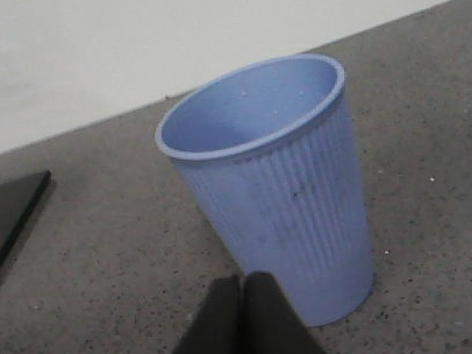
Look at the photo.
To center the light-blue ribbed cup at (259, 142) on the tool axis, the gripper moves 6 millimetres right and 8 millimetres up.
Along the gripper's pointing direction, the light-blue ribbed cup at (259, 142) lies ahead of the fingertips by 90 millimetres.
